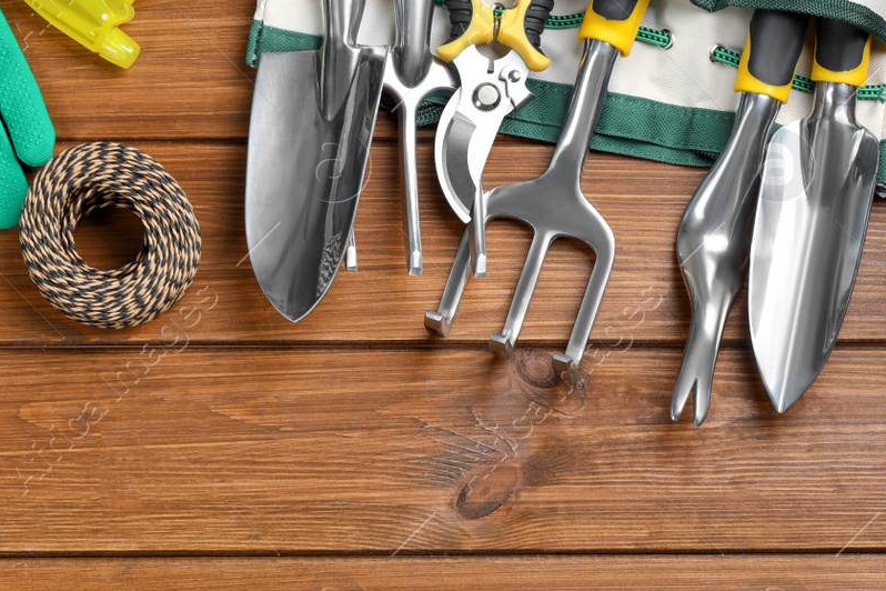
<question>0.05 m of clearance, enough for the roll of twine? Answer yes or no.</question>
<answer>No.</answer>
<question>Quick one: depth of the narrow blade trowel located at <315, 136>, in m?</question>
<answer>Around 0.628 m.</answer>
